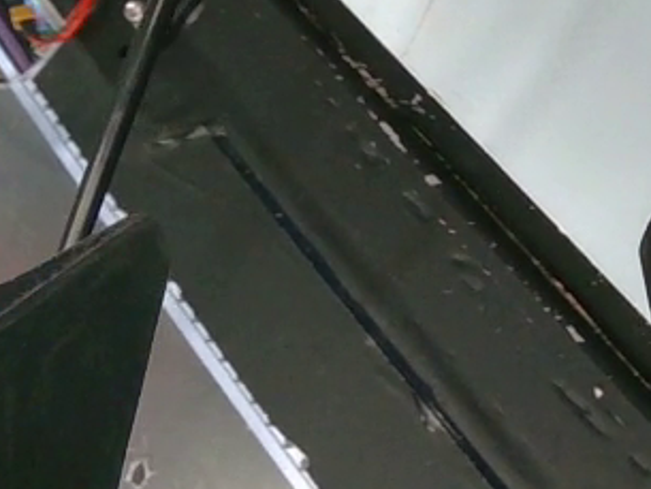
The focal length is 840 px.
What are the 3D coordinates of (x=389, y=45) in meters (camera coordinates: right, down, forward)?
(0.026, -0.079, 0.327)

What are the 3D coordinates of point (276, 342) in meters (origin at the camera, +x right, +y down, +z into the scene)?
(-0.019, 0.039, 0.352)

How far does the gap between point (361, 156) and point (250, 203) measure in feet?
0.18

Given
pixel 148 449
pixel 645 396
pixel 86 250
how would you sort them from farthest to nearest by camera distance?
pixel 148 449 > pixel 645 396 > pixel 86 250

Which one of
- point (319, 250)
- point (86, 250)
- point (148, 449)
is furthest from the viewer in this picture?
point (148, 449)

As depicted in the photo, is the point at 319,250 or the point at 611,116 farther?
the point at 319,250

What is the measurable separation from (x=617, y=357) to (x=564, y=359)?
18 mm

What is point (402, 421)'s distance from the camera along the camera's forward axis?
0.33m

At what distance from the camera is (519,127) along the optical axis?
302 millimetres

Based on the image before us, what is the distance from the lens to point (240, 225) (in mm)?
359

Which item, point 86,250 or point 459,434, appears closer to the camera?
point 86,250

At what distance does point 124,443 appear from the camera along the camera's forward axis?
14.0cm

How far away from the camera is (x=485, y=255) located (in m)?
0.31

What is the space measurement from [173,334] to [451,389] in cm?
13.0

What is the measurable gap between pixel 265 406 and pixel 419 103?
0.14 m

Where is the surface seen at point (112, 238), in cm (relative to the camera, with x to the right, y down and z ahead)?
(-3.3, -0.1, 13.5)

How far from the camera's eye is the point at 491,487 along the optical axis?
0.31 metres

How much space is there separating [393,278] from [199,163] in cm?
10.4

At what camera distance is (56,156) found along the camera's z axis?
41.3 centimetres

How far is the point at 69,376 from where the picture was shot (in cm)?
11.6

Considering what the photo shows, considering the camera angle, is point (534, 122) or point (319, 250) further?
point (319, 250)

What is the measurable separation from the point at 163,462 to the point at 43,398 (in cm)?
28.6

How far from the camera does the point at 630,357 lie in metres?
0.29
